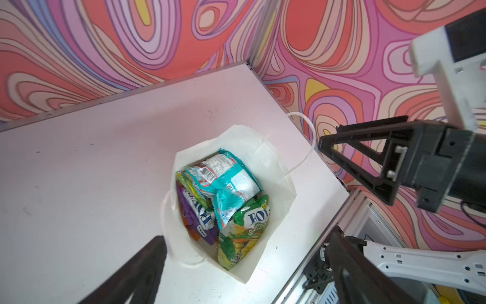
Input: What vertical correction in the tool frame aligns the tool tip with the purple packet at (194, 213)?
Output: Down: 16.2 cm.
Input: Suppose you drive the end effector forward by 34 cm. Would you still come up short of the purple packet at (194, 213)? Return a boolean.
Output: False
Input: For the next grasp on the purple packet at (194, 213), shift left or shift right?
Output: Left.
